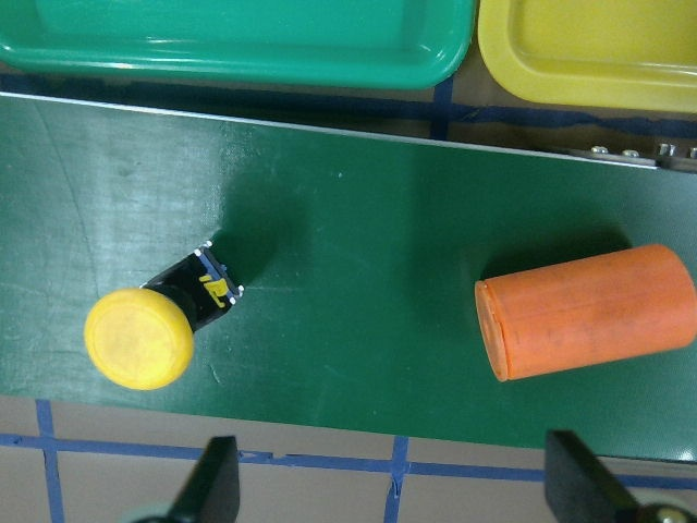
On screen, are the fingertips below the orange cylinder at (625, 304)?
Yes.
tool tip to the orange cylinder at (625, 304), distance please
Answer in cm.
The orange cylinder is located 12.4 cm from the end effector's fingertips.
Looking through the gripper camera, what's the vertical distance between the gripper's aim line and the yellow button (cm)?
In the tool frame, the up-or-down offset from the tool line to the yellow button is 2.6 cm up.
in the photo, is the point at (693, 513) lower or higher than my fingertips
The point at (693, 513) is lower in the photo.
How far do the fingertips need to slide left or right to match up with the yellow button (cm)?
The TCP must translate sideways to align with the yellow button, by 9.1 cm to the left.
